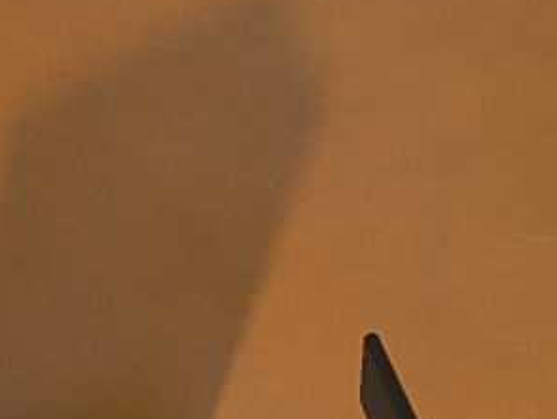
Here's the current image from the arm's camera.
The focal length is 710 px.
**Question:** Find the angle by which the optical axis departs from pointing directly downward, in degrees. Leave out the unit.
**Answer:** 2

